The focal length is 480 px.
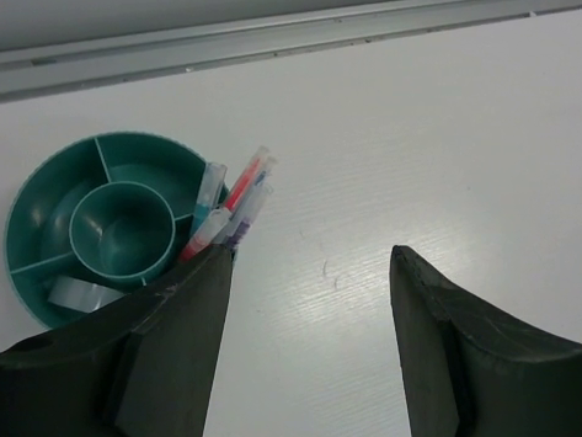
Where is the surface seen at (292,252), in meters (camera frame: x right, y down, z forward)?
(0.002, 0.031, 0.448)

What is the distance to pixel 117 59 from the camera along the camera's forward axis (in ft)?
1.53

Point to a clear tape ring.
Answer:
(85, 293)

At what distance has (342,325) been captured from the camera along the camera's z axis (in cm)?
44.3

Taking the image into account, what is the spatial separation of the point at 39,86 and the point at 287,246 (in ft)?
0.88

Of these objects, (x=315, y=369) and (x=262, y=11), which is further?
(x=262, y=11)

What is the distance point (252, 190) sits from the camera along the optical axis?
12.54 inches

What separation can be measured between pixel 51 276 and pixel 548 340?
0.35 metres

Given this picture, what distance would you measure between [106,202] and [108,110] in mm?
136

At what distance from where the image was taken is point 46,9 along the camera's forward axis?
0.43 metres

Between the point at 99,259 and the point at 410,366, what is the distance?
31.6cm

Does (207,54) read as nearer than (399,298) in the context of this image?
No

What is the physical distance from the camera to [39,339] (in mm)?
81

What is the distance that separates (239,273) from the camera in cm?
43.5

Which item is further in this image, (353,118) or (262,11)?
(262,11)

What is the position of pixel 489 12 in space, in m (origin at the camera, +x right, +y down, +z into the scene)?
(0.247, -0.256, 0.570)

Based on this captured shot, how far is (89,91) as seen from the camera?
44.1 centimetres

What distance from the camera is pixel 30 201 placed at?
34.5 cm
